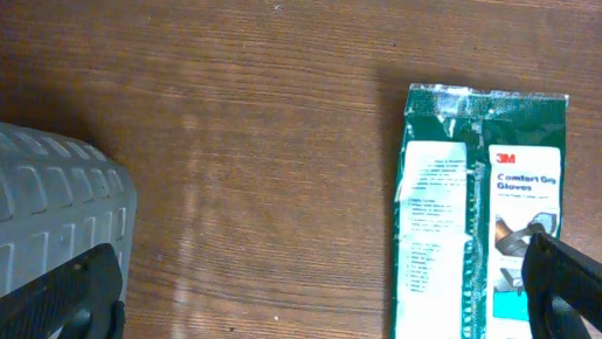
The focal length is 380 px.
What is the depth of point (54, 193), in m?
0.185
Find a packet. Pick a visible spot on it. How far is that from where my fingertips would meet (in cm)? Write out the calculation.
Where the fingertips would meet: at (308, 263), depth: about 9.5 cm
Packet: at (482, 151), depth: about 30.0 cm
Ahead = object depth - fingertip depth = 30.0 - 9.5 = 20.5 cm
Right of the fingertips: about 13.5 cm
Down from the fingertips: about -1.6 cm
Straight-line distance = sqrt(ahead^2 + right^2 + down^2) = sqrt(20.5^2 + 13.5^2 + (-1.6)^2) = 24.6 cm
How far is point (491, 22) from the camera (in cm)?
31.9
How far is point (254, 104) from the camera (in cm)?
31.7
